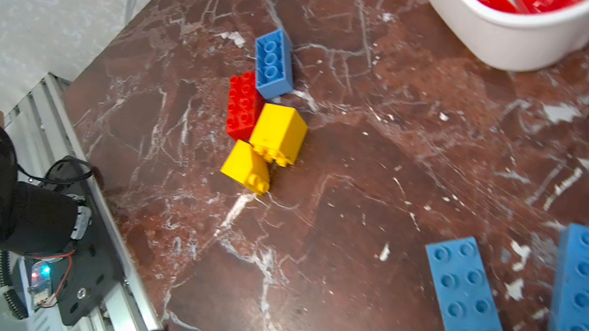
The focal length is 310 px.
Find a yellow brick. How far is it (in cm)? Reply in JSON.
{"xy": [280, 128], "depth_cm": 27.0}
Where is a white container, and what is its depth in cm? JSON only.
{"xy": [528, 37], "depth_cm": 20.2}
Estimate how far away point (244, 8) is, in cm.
40.4
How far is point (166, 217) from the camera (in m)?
0.320
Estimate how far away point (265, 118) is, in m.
0.281
